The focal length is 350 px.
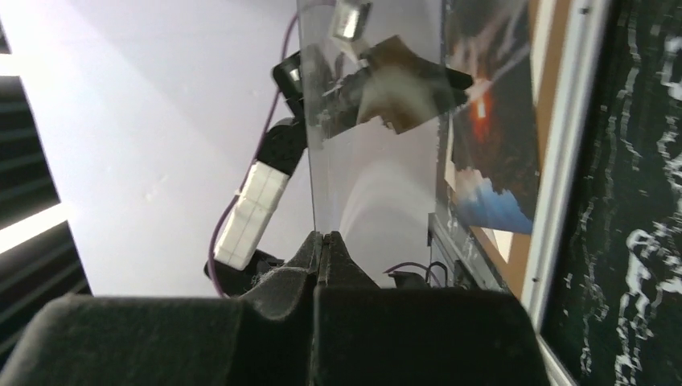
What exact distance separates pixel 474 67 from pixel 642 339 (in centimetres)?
42.5

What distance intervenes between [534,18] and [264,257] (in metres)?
0.489

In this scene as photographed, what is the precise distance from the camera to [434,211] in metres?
0.867

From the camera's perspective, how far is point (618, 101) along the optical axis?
26.8 cm

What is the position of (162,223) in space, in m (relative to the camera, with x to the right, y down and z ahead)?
(-0.470, 0.072, 0.908)

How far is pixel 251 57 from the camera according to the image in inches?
30.24

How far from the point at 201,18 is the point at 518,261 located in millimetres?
766

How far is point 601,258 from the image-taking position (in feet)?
0.967

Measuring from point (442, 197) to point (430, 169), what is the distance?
96 millimetres

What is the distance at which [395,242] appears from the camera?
911mm

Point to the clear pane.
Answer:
[374,178]

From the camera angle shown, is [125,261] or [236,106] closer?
[236,106]

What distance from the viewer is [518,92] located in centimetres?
41.3

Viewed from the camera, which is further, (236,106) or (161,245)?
(161,245)

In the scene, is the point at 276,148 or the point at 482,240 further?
the point at 482,240

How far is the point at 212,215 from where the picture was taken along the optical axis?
0.895 meters

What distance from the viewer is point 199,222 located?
902 millimetres

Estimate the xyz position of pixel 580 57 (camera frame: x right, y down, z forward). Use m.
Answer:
(0.191, -0.111, 0.275)
